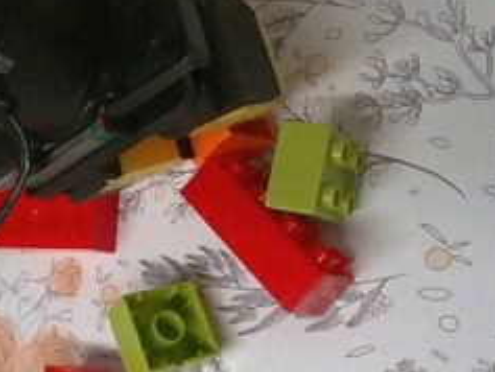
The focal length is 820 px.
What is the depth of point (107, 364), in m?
0.351
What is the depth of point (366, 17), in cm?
31.6
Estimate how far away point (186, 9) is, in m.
0.232
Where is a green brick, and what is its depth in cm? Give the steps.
Position in the image: (314, 170)
Edge pixels: (308, 214), (327, 127)
Size in pixels = √((327 − 308)² + (214 − 127)²) = 89 px
Physical size ≈ 3.1 cm
Distance from the camera = focal length × physical size ÷ size in pixels = 820 × 3.1 ÷ 89 = 28.6 cm
